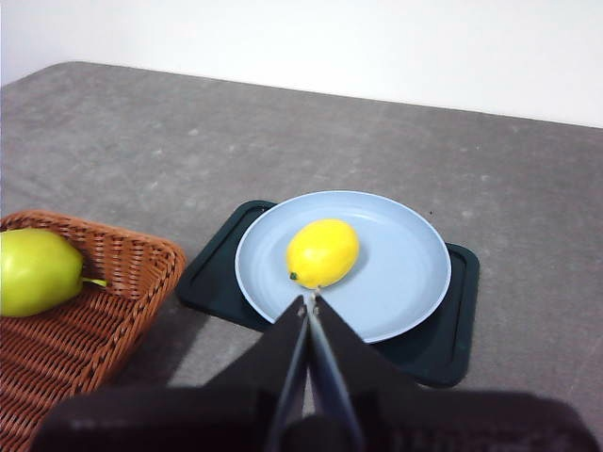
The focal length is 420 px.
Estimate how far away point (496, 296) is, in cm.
39.5
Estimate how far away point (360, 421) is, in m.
0.068
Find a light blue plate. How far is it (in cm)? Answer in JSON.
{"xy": [405, 273], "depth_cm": 40.0}
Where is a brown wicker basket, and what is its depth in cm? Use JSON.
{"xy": [114, 293], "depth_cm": 38.8}
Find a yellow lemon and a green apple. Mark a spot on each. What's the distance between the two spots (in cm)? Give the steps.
Yellow lemon: pixel (322, 252), depth ≈ 36.2 cm
Green apple: pixel (38, 271), depth ≈ 33.3 cm
Gap across the image ≈ 22.3 cm
Depth gap = 36.2 - 33.3 = 2.9 cm
Distance = sqrt(gap across the image^2 + depth gap^2) = sqrt(22.3^2 + 2.9^2) = 22.5 cm
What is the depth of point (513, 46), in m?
0.613
